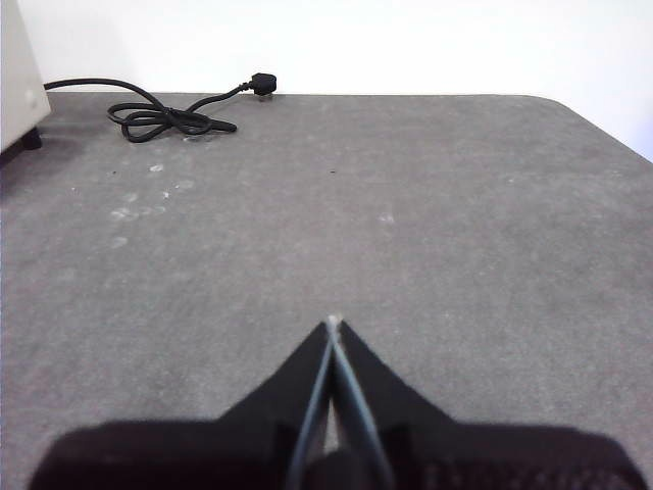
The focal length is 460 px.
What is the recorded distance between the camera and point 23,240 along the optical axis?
365mm

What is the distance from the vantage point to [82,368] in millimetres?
263

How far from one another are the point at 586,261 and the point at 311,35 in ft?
1.625

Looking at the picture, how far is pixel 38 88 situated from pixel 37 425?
40.4 centimetres

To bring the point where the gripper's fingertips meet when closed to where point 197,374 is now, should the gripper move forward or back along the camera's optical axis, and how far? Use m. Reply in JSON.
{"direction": "forward", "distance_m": 0.128}

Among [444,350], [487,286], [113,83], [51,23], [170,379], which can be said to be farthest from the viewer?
[51,23]

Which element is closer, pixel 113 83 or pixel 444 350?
pixel 444 350

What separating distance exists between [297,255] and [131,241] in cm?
13.4

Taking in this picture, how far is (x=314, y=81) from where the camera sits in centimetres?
70.6

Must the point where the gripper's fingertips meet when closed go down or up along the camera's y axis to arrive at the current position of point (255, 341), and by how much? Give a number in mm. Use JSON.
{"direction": "down", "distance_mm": 35}

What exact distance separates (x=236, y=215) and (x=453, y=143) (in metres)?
0.301

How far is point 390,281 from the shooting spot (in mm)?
338

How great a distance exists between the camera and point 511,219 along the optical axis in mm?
415

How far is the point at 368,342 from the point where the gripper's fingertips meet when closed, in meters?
0.158

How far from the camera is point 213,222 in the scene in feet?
1.311

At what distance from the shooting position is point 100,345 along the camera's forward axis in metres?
0.277

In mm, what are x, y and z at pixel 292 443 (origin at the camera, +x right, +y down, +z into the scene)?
(-6, 30, 69)

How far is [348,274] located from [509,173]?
25.8 cm

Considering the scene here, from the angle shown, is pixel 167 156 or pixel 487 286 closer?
pixel 487 286

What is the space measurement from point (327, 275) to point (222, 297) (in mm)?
77

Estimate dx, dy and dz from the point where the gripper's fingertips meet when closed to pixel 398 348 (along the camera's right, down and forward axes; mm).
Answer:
(39, 39, 149)

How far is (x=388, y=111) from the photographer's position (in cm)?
66.5

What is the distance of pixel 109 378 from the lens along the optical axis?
258 mm

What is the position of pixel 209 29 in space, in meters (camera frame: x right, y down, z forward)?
(-0.178, -0.306, 0.659)

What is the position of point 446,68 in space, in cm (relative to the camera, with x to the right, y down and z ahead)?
(16.9, -26.5, 70.0)

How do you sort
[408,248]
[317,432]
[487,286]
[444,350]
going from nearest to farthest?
[317,432]
[444,350]
[487,286]
[408,248]

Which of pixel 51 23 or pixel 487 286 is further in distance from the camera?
pixel 51 23
